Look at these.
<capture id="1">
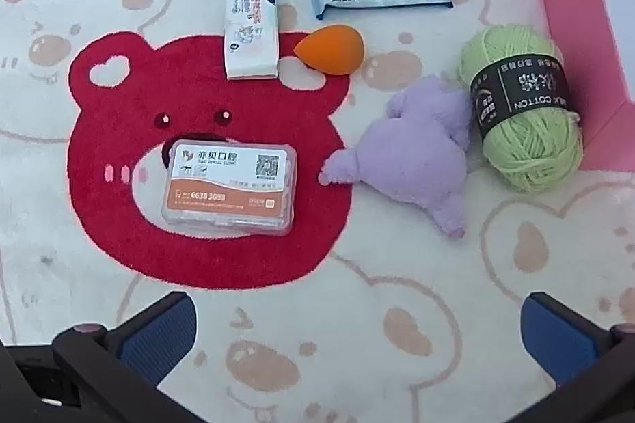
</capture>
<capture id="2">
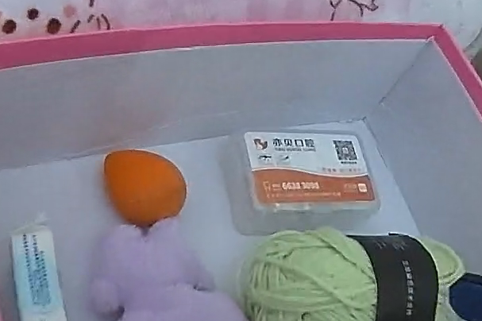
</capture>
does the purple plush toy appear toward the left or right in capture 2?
left
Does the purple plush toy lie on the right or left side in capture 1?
right
